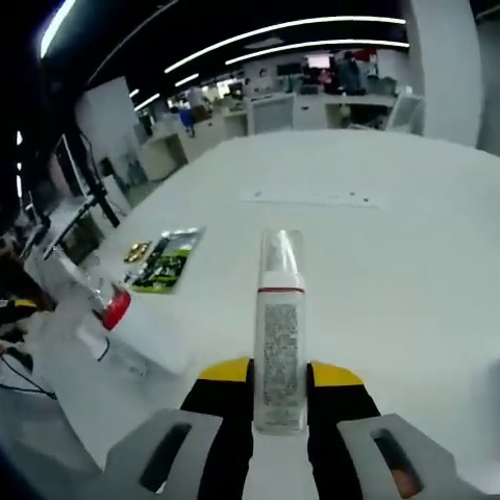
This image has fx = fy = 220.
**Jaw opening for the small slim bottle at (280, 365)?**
roughly 0.024 metres

